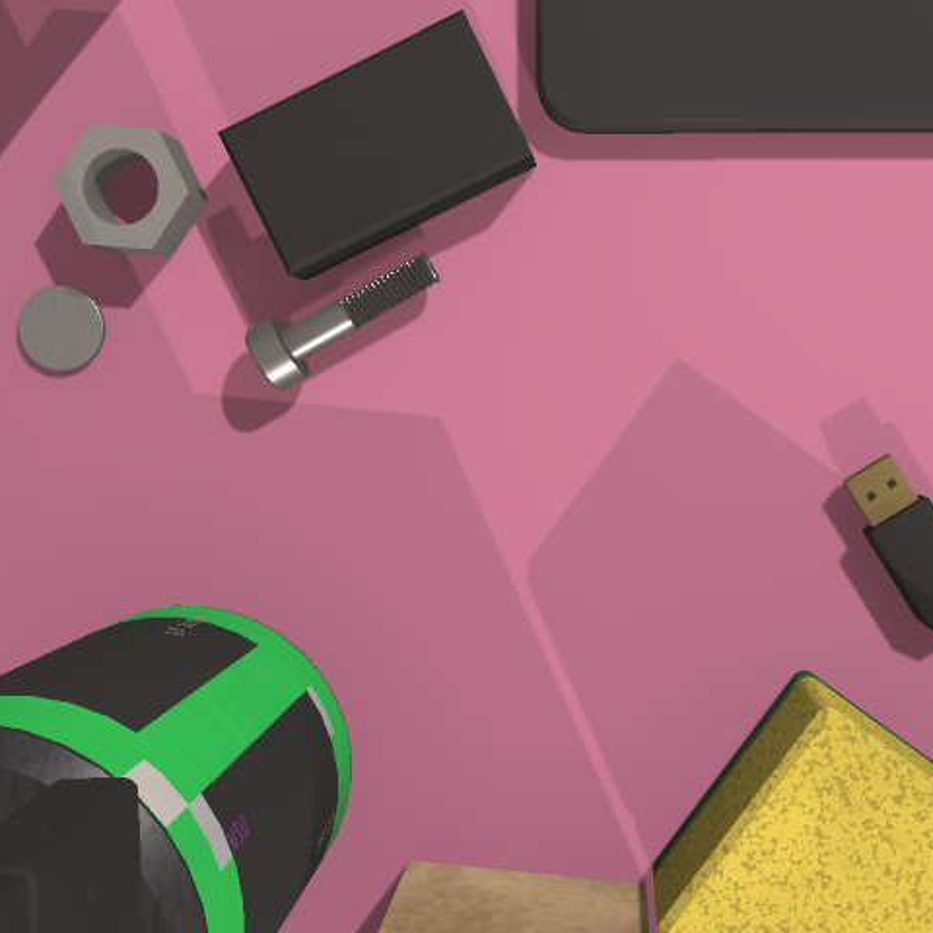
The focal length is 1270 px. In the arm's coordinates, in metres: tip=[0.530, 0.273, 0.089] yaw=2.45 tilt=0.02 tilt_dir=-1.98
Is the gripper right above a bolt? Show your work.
Bolt: at (331, 323)
Spot straight below the gripper: (612, 616)
Gap right in the image ≈ -0.061 m
Gap up in the image ≈ 0.068 m
Image right, in the arm's axes = (cos(yaw), sin(yaw)) = (cos(2.45), sin(2.45)) = (-0.770, 0.638)
Image up, in the arm's axes = (-sin(yaw), cos(yaw)) = (-0.638, -0.770)
Move = gap right · image right + gap up · image up = -0.061 · (-0.770, 0.638) + 0.068 · (-0.638, -0.770) = (0.004, -0.091) m
Goal = tip + move = (0.530, 0.273) + (0.004, -0.091) = (0.534, 0.182) m
Length of the move = √(0.004² + (-0.091)²) = 0.091 m
Lined up (within 0.02 m)? 0.091 ≥ 0.02, so no
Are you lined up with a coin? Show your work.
Coin: at (61, 327)
Spot straight below the gripper: (612, 616)
Gap right in the image ≈ -0.124 m
Gap up in the image ≈ 0.067 m
Image right, in the arm's axes = (cos(yaw), sin(yaw)) = (cos(2.45), sin(2.45)) = (-0.770, 0.638)
Image up, in the arm's axes = (-sin(yaw), cos(yaw)) = (-0.638, -0.770)
Move = gap right · image right + gap up · image up = -0.124 · (-0.770, 0.638) + 0.067 · (-0.638, -0.770) = (0.053, -0.131) m
Goal = tip + move = (0.530, 0.273) + (0.053, -0.131) = (0.583, 0.142) m
Length of the move = √(0.053² + (-0.131)²) = 0.141 m
Lined up (within 0.02 m)? 0.141 ≥ 0.02, so no
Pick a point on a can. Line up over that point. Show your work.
Can: at (109, 706)
Spot straight below the gripper: (612, 616)
Gap right in the image ≈ -0.082 m
Gap up in the image ≈ 0.001 m
Image right, in the arm's axes = (cos(yaw), sin(yaw)) = (cos(2.45), sin(2.45)) = (-0.770, 0.638)
Image up, in the arm's axes = (-sin(yaw), cos(yaw)) = (-0.638, -0.770)
Move = gap right · image right + gap up · image up = -0.082 · (-0.770, 0.638) + 0.001 · (-0.638, -0.770) = (0.063, -0.053) m
Goal = tip + move = (0.530, 0.273) + (0.063, -0.053) = (0.593, 0.220) m
Length of the move = √(0.063² + (-0.053)²) = 0.082 m
Lined up already (within 0.02 m)? 0.082 ≥ 0.02, so no
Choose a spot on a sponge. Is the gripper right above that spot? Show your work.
Sponge: at (854, 838)
Spot straight below the gripper: (612, 616)
Gap right in the image ≈ 0.049 m
Gap up in the image ≈ -0.039 m
Image right, in the arm's axes = (cos(yaw), sin(yaw)) = (cos(2.45), sin(2.45)) = (-0.770, 0.638)
Image up, in the arm's axes = (-sin(yaw), cos(yaw)) = (-0.638, -0.770)
Move = gap right · image right + gap up · image up = 0.049 · (-0.770, 0.638) + (-0.039) · (-0.638, -0.770) = (-0.013, 0.061) m
Goal = tip + move = (0.530, 0.273) + (-0.013, 0.061) = (0.517, 0.334) m
Length of the move = √((-0.013)² + 0.061²) = 0.062 m
Lined up (within 0.02 m)? 0.062 ≥ 0.02, so no
